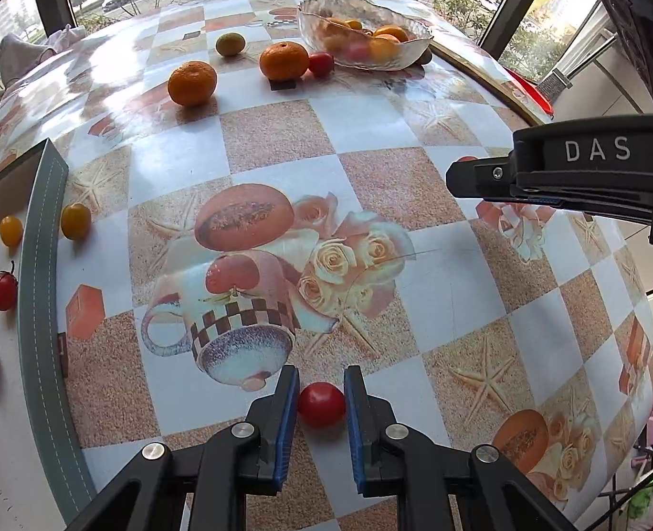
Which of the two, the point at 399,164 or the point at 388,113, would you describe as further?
the point at 388,113

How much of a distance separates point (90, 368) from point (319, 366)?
119 millimetres

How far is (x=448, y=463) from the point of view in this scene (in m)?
0.061

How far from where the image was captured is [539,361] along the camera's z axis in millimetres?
141

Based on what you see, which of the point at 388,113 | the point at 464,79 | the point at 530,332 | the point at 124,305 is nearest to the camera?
the point at 124,305

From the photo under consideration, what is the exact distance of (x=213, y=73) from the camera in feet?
0.557

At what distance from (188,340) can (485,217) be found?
7.47 inches

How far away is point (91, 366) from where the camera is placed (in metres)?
0.108

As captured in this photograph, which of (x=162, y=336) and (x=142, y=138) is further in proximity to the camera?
(x=142, y=138)

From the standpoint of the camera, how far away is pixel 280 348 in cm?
12.7

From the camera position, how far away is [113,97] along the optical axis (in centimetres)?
18.6

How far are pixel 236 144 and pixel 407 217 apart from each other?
115mm

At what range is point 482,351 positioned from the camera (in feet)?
0.457

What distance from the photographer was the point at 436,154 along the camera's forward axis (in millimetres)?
191

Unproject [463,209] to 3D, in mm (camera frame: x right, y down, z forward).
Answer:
(88, -38, 174)

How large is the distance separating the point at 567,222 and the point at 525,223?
69mm

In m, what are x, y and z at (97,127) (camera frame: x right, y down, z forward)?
(-0.188, -0.123, 0.170)
